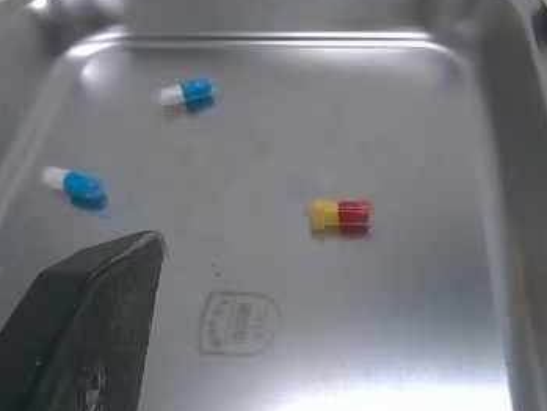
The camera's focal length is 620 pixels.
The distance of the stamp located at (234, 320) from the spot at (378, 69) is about 11.8 centimeters.
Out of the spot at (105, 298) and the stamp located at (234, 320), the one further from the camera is the stamp located at (234, 320).
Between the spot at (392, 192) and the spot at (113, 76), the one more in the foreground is the spot at (392, 192).
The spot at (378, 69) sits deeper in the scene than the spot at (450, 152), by 3.2 centimeters.
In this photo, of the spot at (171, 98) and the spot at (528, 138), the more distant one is the spot at (171, 98).
